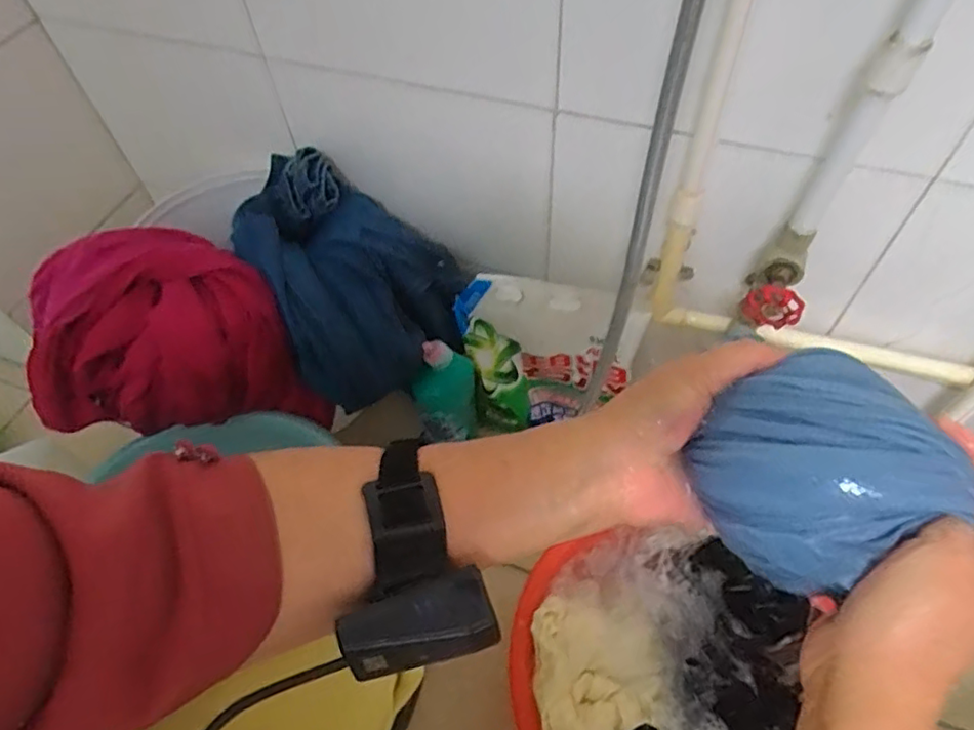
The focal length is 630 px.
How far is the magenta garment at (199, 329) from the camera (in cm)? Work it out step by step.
Opposite edges: (32, 406), (334, 406)
Real size: about 33.7 cm
Size in pixels = 334 - 32 = 302 px
Depth = focal length * real size / size in pixels = 630 * 33.7 / 302 = 70.3 cm
